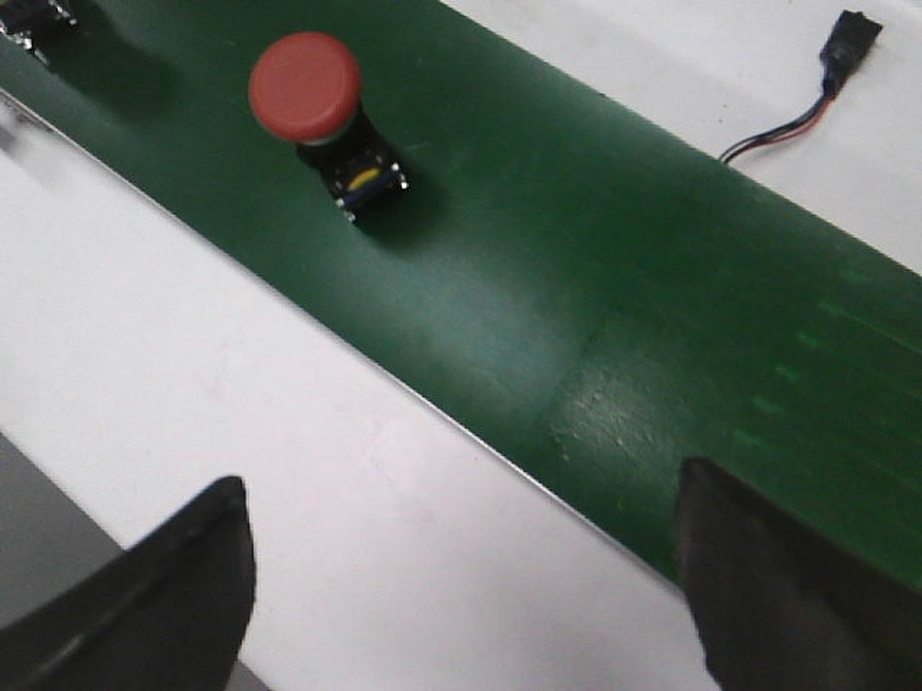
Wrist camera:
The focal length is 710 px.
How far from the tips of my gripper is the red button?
174 mm
